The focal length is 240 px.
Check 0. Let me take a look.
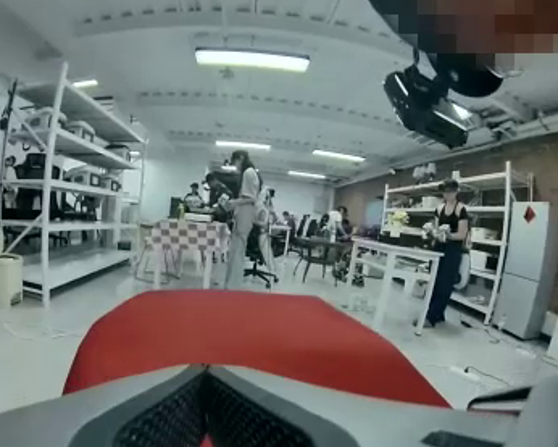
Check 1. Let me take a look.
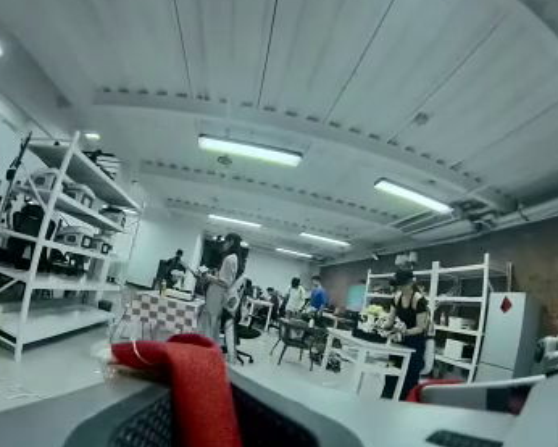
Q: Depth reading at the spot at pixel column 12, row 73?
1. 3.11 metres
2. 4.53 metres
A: 1
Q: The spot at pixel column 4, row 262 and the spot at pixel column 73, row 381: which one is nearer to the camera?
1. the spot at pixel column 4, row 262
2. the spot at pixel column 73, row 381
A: 2
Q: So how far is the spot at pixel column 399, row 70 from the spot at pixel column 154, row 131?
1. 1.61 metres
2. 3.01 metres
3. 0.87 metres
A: 2
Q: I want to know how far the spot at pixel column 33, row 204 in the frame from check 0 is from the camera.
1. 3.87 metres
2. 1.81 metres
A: 2
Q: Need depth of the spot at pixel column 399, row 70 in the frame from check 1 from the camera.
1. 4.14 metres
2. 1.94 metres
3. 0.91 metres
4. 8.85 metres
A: 2
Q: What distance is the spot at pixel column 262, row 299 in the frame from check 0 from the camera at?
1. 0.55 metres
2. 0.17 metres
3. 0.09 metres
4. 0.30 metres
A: 1
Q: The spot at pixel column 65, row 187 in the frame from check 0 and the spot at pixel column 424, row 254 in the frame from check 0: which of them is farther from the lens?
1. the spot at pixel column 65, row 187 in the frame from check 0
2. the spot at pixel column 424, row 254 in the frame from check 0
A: 2
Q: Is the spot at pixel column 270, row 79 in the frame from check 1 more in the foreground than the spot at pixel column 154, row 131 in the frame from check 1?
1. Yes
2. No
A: 1
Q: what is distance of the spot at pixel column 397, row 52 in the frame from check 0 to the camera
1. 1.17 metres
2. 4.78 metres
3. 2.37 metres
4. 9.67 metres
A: 3
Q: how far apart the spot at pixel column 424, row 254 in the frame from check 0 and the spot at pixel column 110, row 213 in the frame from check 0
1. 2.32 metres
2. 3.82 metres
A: 2
